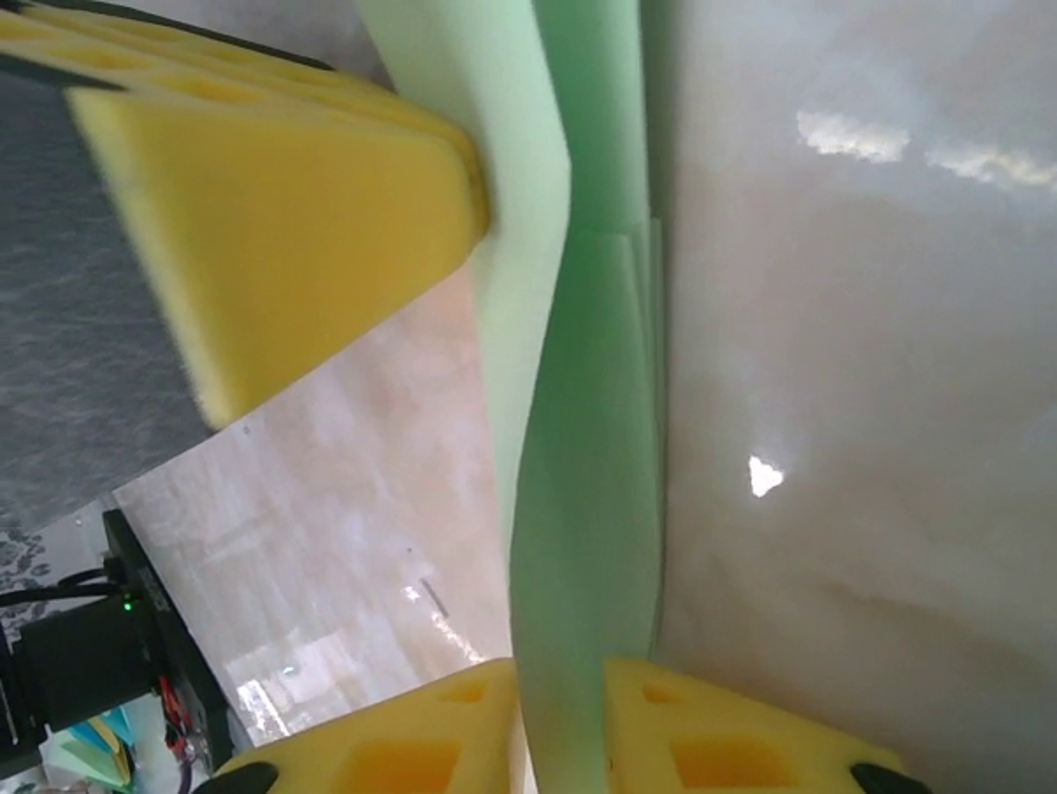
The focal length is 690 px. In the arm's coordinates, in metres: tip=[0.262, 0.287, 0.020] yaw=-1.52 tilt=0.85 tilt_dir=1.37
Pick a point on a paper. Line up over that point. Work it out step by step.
Paper: at (462, 60)
Spot straight below the gripper: (569, 688)
Error right in the image ~ -0.020 m
Error up in the image ~ 0.080 m
Image right, in the arm's axes = (cos(yaw), sin(yaw)) = (cos(-1.52), sin(-1.52)) = (0.051, -0.999)
Image up, in the arm's axes = (-sin(yaw), cos(yaw)) = (0.999, 0.051)
Move = error right * image right + error up * image up = -0.020 * (0.051, -0.999) + 0.080 * (0.999, 0.051) = (0.079, 0.024) m
New position = tip + move = (0.262, 0.287) + (0.079, 0.024) = (0.341, 0.311) m
Length of the move = sqrt(0.079**2 + 0.024**2) = 0.083 m
Lined up before the move (within 0.02 m)? 0.083 >= 0.02, so no
